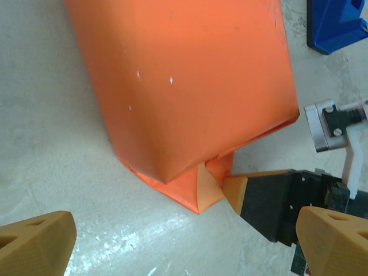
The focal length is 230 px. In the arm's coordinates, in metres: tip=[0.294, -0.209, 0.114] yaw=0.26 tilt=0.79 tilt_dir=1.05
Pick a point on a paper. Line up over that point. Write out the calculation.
Paper: at (184, 86)
Spot straight below the gripper: (110, 188)
Gap right in the picture ~ 0.015 m
Gap up in the picture ~ 0.064 m
Picture right, in the arm's axes = (cos(yaw), sin(yaw)) = (cos(0.26), sin(0.26)) = (0.966, 0.257)
Picture up, in the arm's axes = (-sin(yaw), cos(yaw)) = (-0.257, 0.966)
Move = gap right * picture right + gap up * picture up = 0.015 * (0.966, 0.257) + 0.064 * (-0.257, 0.966) = (-0.002, 0.066) m
New position = tip + move = (0.294, -0.209) + (-0.002, 0.066) = (0.292, -0.143) m
Length of the move = sqrt((-0.002)**2 + 0.066**2) = 0.066 m
Lined up before moving (within 0.02 m)? 0.066 >= 0.02, so no
